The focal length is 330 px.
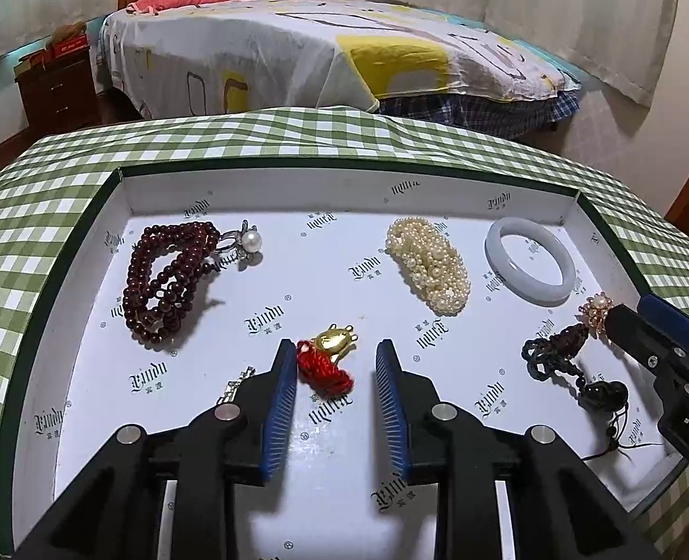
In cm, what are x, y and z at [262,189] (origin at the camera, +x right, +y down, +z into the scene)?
(-4.7, -5.2, 18.1)

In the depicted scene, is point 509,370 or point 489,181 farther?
point 489,181

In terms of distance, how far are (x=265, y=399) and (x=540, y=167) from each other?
1.365 feet

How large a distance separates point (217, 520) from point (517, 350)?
0.15 m

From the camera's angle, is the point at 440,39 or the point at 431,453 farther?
the point at 440,39

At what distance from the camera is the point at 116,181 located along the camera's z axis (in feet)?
0.51

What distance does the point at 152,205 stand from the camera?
6.86 inches

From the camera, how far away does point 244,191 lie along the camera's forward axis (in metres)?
0.18

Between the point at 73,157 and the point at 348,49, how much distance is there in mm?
314

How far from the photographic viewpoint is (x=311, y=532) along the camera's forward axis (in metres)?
0.09

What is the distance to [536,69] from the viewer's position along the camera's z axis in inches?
33.41

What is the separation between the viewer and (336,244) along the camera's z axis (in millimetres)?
179

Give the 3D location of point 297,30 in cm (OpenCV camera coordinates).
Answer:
(-5.9, -32.3, 33.5)

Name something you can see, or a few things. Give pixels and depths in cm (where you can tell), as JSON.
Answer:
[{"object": "dark red bead bracelet", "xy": [165, 281]}, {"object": "dark cord pendant", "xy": [573, 367]}, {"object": "pale jade bangle", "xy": [532, 268]}, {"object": "pearl ring", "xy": [245, 243]}, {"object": "white tray", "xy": [85, 341], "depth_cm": 12.1}, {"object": "pearl bracelet", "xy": [428, 265]}]

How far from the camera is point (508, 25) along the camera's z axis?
1068 millimetres

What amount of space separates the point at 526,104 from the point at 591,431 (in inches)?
36.88

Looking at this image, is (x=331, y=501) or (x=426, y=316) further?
(x=426, y=316)

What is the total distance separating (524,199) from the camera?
207 millimetres
